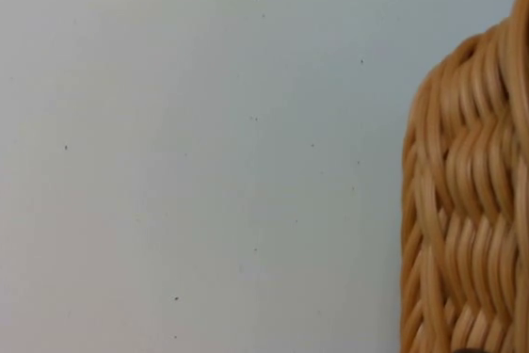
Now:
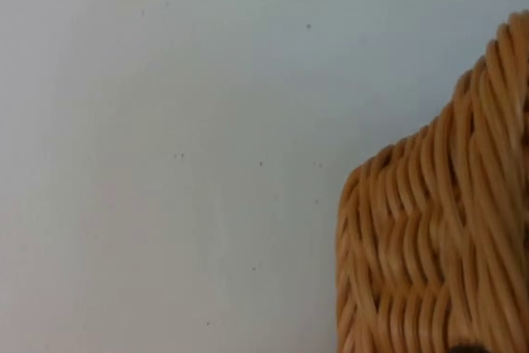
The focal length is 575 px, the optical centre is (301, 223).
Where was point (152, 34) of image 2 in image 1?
[250, 39]
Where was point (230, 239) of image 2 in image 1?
[283, 193]
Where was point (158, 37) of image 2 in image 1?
[254, 42]
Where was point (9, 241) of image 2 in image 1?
[127, 140]
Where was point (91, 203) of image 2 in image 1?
[188, 134]
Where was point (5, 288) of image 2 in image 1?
[117, 170]
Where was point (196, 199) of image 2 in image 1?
[262, 156]
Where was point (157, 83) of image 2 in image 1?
[248, 71]
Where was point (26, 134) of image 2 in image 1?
[154, 75]
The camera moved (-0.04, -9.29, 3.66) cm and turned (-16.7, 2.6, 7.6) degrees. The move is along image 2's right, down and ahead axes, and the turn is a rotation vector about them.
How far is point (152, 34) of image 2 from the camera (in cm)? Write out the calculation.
In image 1: (250, 39)
Lens distortion: small
Corrected for the turn = (250, 39) rotated by (16.7, -2.6, -7.6) degrees = (173, -161)
Shift in y = -161 - 34 = -195 px
Pixels from centre = -161 - 223 = -384 px
Depth = (focal length * move down - pixels from centre * move ahead) / shift = (575 * (-9.29) - (-384) * 3.66) / (-195) = (-5341.75 - (-1405.44)) / (-195) = -3936.31 / (-195) = 20.2 cm
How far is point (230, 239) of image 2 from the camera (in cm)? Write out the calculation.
In image 1: (283, 193)
Lens distortion: small
Corrected for the turn = (283, 193) rotated by (16.7, -2.6, -7.6) degrees = (239, 22)
Shift in y = 22 - 239 = -217 px
Pixels from centre = 22 - 223 = -201 px
Depth = (focal length * move down - pixels from centre * move ahead) / shift = (575 * (-9.29) - (-201) * 3.66) / (-217) = (-5341.75 - (-735.66)) / (-217) = -4606.09 / (-217) = 21.2 cm
